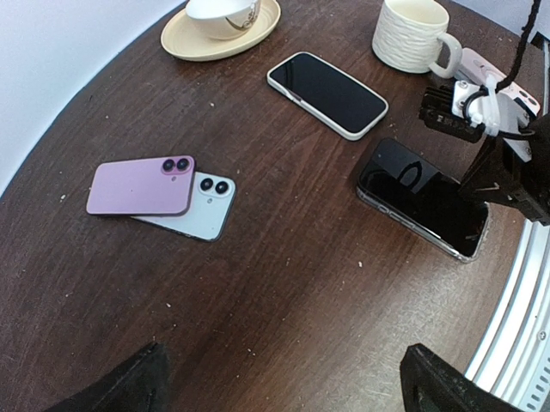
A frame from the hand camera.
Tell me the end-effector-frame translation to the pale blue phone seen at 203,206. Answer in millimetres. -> In the end effector's own frame, reaching the pale blue phone seen at 203,206 takes a move of 86 millimetres to the left, 26 millimetres down and 209 millimetres forward.
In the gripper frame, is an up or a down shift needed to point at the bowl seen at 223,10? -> To aim directly at the bowl seen at 223,10, the end effector must shift, in its own frame, up.
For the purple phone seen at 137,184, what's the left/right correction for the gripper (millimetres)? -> About 170 millimetres to the left, I think.
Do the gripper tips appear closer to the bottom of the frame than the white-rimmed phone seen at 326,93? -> Yes.
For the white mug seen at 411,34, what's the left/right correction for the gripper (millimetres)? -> About 155 millimetres to the right, I think.
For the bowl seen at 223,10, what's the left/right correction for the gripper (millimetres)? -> About 87 millimetres to the left, I think.
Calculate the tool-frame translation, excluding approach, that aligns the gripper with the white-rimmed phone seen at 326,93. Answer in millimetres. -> You'd move 49 millimetres to the right and 87 millimetres up.
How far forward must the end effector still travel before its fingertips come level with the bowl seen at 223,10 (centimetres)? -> 35.2 centimetres along the approach axis.
